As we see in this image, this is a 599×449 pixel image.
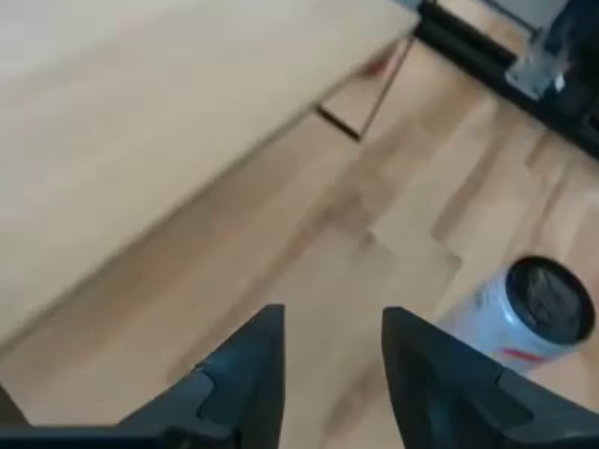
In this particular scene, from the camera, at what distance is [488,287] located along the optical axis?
28.0 cm

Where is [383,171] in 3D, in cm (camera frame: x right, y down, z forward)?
(8.8, -5.4, 51.2)

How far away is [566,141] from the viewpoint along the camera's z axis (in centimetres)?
62.7

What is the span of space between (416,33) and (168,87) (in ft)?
1.558

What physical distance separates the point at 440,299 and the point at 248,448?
403 millimetres

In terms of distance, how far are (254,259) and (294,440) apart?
0.148 meters

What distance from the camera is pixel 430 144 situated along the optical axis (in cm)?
55.4

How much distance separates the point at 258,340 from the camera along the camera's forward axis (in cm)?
8.5

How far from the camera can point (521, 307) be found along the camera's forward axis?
0.845 ft

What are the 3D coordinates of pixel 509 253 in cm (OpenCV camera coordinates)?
(21.2, 2.9, 49.3)

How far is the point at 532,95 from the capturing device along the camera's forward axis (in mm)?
627

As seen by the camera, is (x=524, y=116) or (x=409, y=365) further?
(x=524, y=116)

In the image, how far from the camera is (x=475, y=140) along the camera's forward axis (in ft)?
1.904

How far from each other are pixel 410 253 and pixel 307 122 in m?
0.178

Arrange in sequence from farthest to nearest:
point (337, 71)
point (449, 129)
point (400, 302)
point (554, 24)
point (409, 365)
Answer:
point (554, 24)
point (449, 129)
point (400, 302)
point (337, 71)
point (409, 365)

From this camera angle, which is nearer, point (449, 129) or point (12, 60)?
point (12, 60)

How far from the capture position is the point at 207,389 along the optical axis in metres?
0.066

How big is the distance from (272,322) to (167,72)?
24.2 cm

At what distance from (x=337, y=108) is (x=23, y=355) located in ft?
1.266

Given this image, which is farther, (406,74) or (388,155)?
(406,74)

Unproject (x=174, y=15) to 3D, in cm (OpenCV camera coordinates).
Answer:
(-8.4, -14.0, 32.9)

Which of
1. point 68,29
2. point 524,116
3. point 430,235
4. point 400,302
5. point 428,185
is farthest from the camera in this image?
point 524,116

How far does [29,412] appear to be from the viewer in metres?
0.304
